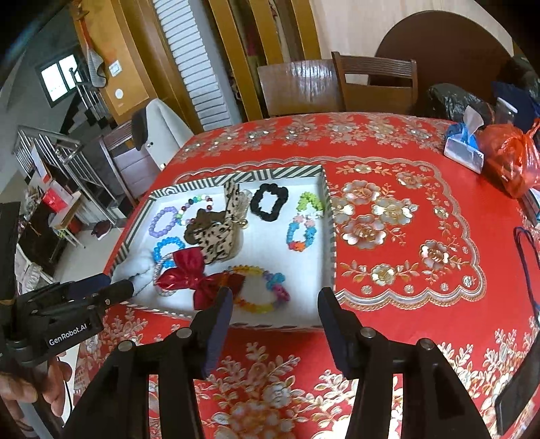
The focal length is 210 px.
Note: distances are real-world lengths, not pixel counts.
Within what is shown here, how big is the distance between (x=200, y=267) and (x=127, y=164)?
923 mm

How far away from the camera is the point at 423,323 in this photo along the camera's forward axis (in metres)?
0.167

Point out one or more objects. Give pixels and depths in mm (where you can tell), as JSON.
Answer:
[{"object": "dark cord", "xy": [526, 256]}, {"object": "blue tissue pack", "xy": [462, 148]}, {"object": "striped-rim white tray", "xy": [329, 236]}, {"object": "orange-and-blue bead bracelet", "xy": [260, 287]}, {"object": "black scrunchie", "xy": [270, 202], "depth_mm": 313}, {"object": "red satin bow", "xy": [192, 274], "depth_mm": 242}]

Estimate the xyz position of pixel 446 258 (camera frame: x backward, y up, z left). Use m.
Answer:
(-0.199, -0.024, -0.224)

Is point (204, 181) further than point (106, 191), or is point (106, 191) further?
point (106, 191)

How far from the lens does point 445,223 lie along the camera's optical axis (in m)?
0.226

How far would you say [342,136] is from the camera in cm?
40.5

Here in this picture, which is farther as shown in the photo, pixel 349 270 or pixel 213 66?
pixel 213 66

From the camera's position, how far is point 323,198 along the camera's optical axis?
283 millimetres

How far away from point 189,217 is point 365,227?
27.8 centimetres

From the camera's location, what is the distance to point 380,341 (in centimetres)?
6.9

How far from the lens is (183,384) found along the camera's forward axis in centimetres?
4.9

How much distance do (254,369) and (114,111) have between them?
1418 mm

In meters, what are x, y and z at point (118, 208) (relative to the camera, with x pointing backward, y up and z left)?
(-1.719, 0.320, 1.602)

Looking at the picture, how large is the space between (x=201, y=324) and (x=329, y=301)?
2.57 inches

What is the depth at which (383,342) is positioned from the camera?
2.68 inches

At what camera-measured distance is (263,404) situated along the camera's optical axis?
0.517 ft
